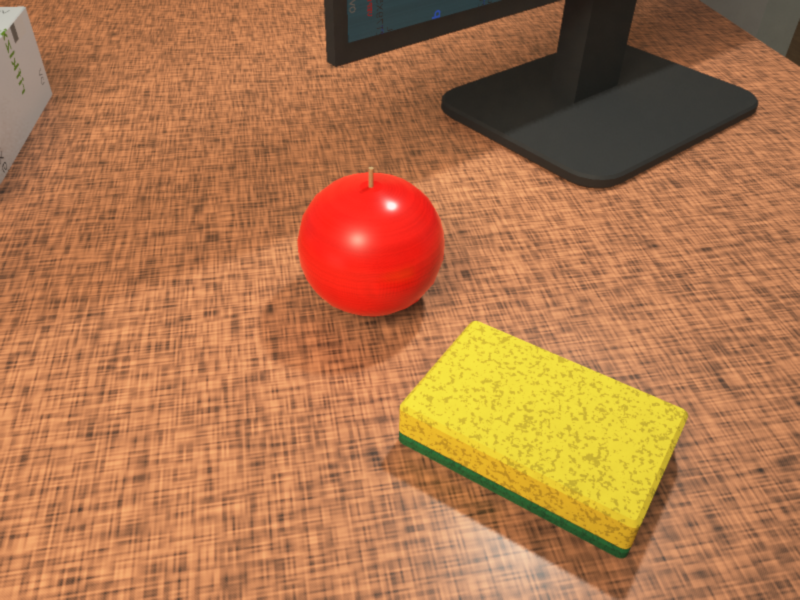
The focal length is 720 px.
Depth comparison between the monitor at (x=570, y=109) and the surface at (x=439, y=459): which is farther? Tell me briefly.

That would be the monitor at (x=570, y=109).

Please compute the straight-line distance between the surface at (x=407, y=432) and the sponge at (x=544, y=434). A rough figure will do. Tell me briefly.

Somewhere around 0.06 m.

In this picture, how far from the camera is the surface at (x=297, y=416)? A rough figure will do. Tell me briefly.

Somewhere near 0.33 m.

More than 0.19 m between the camera and the sponge at (x=544, y=434)? Return a boolean.

True

Verify: the surface at (x=711, y=533) has smaller depth from the camera than the surface at (x=563, y=351). Return a boolean.

True

Next: the surface at (x=736, y=347) or the surface at (x=407, y=432), which is closer to the camera? Tell me briefly.

That's the surface at (x=407, y=432).

Estimate, in the real 3D scene, the distance from the surface at (x=736, y=347) to the monitor at (x=570, y=109). A rough figure will do. Tell me briefly.

The distance is about 0.26 m.

